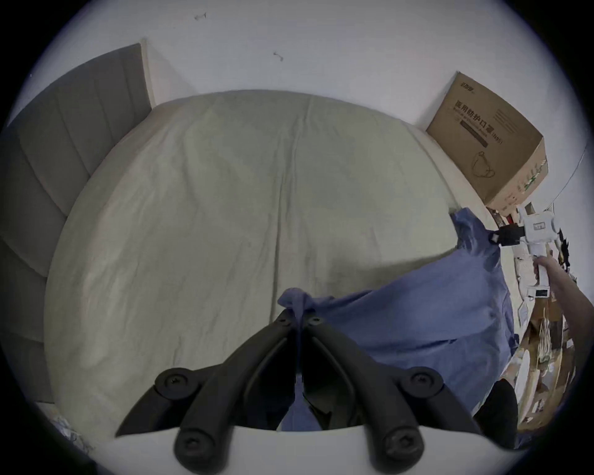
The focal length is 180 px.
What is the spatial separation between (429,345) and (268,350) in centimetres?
26.4

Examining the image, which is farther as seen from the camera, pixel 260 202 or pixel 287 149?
pixel 287 149

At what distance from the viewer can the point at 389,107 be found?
0.67 meters

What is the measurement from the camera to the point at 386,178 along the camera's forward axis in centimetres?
35.2

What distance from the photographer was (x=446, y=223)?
0.32 m

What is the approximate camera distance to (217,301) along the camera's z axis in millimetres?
183

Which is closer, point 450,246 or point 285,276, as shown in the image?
point 285,276

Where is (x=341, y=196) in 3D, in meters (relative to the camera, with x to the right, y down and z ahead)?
(0.077, -0.073, 0.295)

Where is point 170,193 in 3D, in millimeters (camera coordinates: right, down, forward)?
(-218, -77, 245)

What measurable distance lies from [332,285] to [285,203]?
140 millimetres

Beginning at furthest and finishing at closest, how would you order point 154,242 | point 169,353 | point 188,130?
point 188,130, point 154,242, point 169,353

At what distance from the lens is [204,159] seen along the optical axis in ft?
0.97

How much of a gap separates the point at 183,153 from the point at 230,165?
13.1 centimetres

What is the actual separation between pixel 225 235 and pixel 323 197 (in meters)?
0.17

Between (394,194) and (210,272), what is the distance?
0.37 m

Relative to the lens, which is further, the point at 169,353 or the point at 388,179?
the point at 388,179

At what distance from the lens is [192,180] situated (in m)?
0.27

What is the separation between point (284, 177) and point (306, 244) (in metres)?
0.13

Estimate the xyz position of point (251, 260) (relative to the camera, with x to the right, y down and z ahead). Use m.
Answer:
(-0.057, 0.028, 0.215)

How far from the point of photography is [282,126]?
0.40m

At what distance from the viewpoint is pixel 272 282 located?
205 mm

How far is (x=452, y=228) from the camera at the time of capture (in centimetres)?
32.1

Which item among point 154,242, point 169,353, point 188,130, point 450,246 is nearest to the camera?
point 169,353
